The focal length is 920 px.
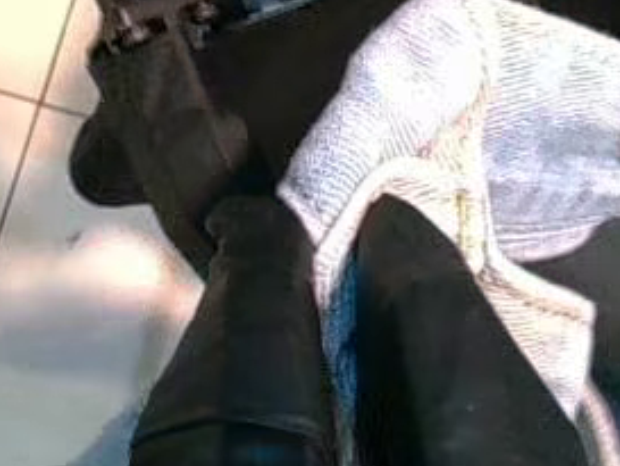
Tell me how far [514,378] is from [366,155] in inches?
1.55

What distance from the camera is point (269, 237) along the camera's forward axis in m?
0.088

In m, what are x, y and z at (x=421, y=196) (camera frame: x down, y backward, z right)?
(-0.004, -0.105, 0.012)

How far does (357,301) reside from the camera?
0.294 feet

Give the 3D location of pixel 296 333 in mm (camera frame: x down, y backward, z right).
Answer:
(8, -76, -1)

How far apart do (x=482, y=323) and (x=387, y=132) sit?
0.035 meters

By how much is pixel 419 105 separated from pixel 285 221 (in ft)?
0.088

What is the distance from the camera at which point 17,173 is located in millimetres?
837

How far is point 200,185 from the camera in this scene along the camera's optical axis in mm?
137

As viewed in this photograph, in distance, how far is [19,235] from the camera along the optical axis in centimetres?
82.7

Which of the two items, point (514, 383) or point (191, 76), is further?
point (191, 76)

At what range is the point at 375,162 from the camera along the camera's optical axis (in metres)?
0.104

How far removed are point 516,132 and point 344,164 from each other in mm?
33

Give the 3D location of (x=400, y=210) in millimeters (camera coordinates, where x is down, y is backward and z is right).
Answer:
(-2, -97, 9)

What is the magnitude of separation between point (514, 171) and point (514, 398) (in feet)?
0.202

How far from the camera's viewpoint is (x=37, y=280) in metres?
0.824

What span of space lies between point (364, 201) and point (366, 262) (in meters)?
0.010

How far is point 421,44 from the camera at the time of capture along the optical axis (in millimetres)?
111

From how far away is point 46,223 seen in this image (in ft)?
2.756
